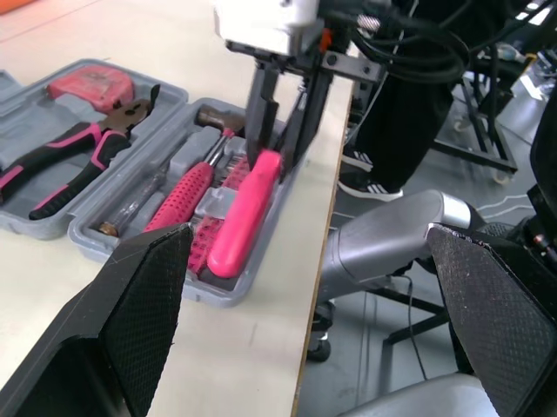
> Along the viewing direction, how far away is pixel (117, 274)?
A: 1.5 inches
B: 2.6 inches
B
> I want to know how far pixel (526, 329) is from the camera.
A: 1.6 inches
B: 2.5 inches
B
> Which has the larger depth value, pixel (281, 224) or pixel (235, 307)?
A: pixel (281, 224)
B: pixel (235, 307)
A
> Compare the depth of pixel (101, 161) and pixel (183, 129); which is closer to the camera?
A: pixel (183, 129)
B: pixel (101, 161)
B
